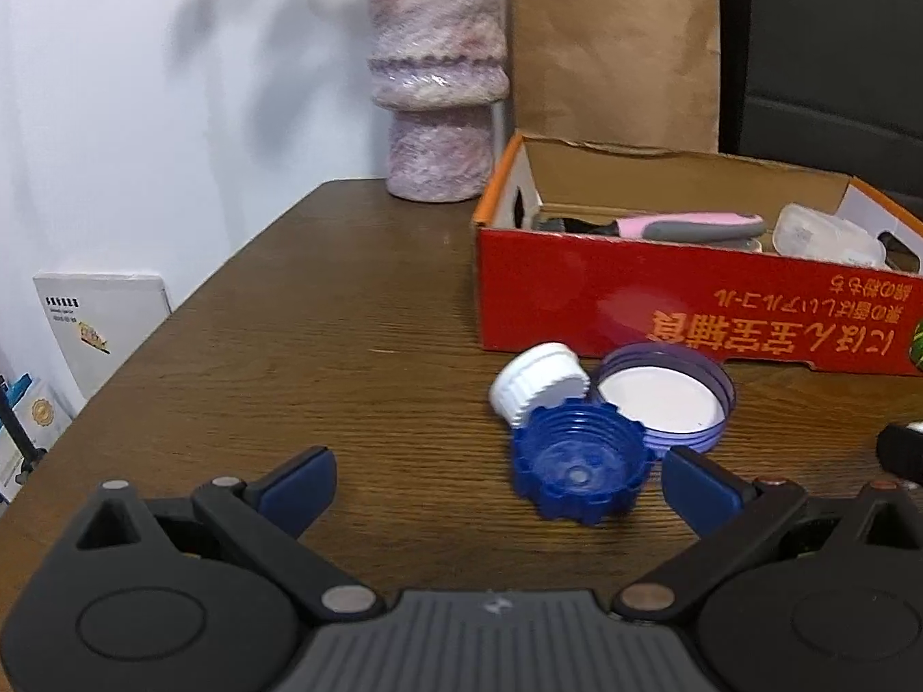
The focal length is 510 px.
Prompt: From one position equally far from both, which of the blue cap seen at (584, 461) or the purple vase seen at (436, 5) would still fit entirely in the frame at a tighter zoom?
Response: the blue cap

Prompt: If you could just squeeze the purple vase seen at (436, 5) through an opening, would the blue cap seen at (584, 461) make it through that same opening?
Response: yes

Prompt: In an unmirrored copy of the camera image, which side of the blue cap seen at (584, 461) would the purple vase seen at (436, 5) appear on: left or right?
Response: left

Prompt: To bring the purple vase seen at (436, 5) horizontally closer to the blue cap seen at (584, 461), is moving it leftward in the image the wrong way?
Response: yes

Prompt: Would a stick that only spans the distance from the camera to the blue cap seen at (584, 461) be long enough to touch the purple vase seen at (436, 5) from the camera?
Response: no

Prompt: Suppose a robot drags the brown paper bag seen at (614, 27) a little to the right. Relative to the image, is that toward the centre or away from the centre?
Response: away from the centre

